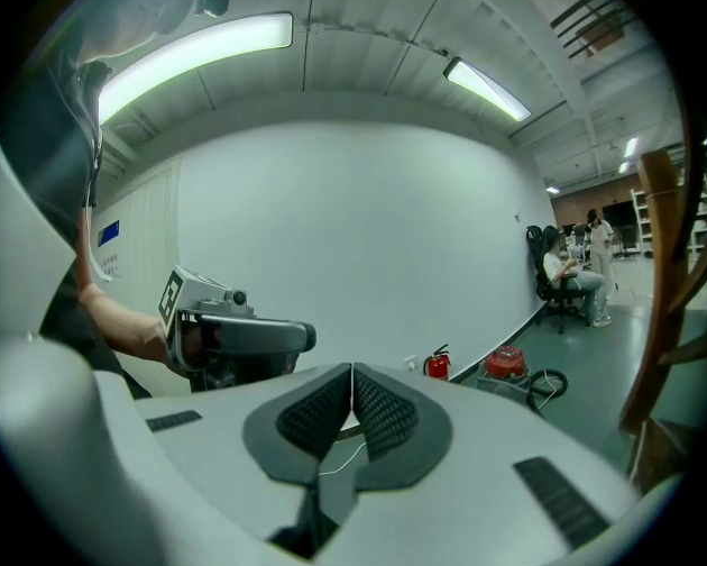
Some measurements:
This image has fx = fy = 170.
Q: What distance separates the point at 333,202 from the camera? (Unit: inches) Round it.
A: 37 inches
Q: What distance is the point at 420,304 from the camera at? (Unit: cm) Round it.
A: 106 centimetres
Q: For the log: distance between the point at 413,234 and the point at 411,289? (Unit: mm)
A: 364 millimetres
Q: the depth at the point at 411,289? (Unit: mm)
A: 1049 millimetres
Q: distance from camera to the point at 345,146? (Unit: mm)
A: 956 millimetres
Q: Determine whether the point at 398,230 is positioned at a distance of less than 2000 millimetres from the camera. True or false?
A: true
